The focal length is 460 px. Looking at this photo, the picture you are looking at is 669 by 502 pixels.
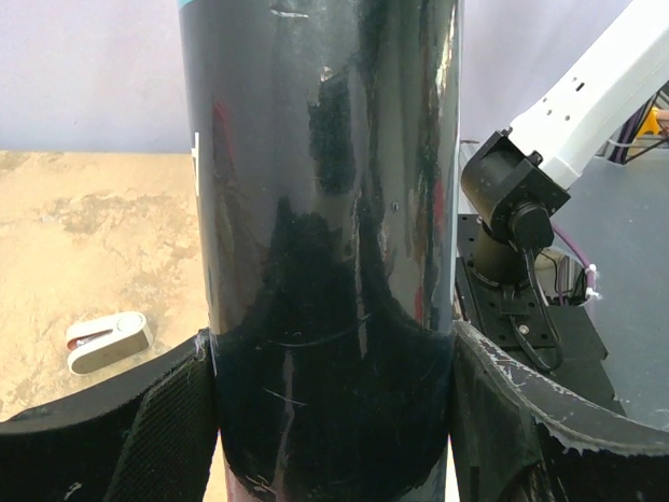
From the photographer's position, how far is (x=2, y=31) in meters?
0.624

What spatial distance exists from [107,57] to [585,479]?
0.726 metres

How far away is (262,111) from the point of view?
87mm

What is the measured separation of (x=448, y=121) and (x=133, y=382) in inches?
3.31

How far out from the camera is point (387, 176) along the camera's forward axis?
89mm

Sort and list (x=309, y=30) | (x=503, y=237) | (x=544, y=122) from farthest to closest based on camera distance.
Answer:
1. (x=503, y=237)
2. (x=544, y=122)
3. (x=309, y=30)

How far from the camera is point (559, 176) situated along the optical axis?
0.368 meters

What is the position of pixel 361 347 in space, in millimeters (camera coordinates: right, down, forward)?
(6, 20, 97)

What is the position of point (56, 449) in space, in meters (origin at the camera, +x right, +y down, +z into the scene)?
(-0.038, 0.027, 0.066)

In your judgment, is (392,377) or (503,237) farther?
(503,237)

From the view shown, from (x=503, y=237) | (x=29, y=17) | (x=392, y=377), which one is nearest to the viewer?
(x=392, y=377)

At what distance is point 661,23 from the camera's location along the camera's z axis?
316mm

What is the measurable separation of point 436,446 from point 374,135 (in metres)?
0.078

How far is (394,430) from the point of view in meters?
0.104

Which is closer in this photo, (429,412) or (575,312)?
(429,412)

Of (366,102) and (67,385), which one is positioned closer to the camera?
(366,102)

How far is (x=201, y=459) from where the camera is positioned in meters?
0.124

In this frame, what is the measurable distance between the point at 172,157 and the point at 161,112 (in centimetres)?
7.0

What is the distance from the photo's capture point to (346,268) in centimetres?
9.2

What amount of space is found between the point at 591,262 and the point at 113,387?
52.9 cm

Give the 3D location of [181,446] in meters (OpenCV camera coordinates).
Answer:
(-0.035, 0.045, 0.108)

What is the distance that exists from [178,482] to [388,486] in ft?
0.158

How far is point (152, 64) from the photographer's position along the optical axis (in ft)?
2.102
